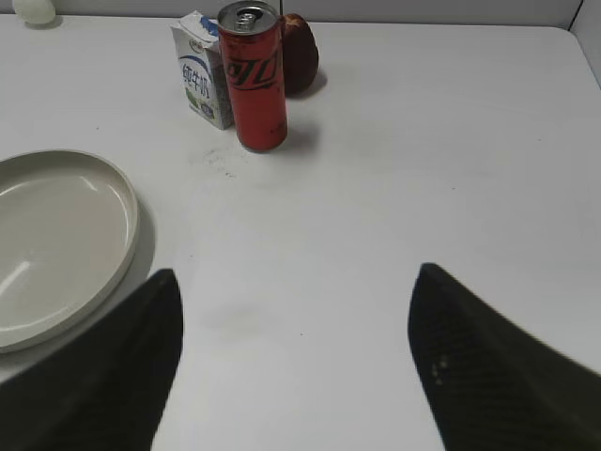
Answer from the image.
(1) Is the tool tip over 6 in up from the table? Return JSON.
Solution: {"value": true}
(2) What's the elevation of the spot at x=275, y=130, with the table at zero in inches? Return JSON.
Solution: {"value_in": 1.0}
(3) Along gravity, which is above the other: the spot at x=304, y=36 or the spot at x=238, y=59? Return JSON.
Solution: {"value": "spot at x=238, y=59"}
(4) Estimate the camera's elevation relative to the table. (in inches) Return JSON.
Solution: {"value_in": 14.0}
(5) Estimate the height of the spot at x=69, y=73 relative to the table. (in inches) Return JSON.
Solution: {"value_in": 0.0}
